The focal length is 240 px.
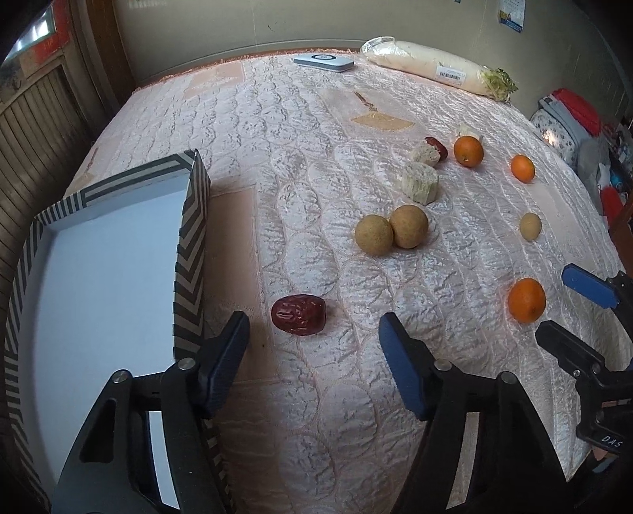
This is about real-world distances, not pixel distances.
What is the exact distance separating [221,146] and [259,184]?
0.242ft

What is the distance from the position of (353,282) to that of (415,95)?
319 mm

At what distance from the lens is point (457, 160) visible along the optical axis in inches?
7.86

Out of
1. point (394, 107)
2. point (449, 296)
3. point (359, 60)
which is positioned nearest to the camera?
point (449, 296)

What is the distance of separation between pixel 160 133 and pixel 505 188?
1.302ft

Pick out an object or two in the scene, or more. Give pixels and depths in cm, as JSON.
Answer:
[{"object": "red date", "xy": [298, 314], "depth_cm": 11.5}, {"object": "zigzag-patterned box", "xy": [189, 245], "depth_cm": 12.1}]

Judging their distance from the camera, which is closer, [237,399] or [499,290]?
[237,399]

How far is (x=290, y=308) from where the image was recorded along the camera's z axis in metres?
0.116

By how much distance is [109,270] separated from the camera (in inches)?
5.43

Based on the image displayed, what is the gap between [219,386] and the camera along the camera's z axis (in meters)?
0.072

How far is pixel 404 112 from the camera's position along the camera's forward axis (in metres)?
0.245

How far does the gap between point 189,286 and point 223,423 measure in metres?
0.075

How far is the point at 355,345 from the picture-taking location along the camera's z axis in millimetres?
123

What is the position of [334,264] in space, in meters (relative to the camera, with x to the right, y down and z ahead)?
(0.013, 0.004, 0.146)

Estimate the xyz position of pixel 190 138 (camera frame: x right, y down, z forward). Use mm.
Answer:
(-131, -127, 213)

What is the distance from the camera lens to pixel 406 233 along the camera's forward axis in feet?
0.452

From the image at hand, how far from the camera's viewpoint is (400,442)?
9.6 cm
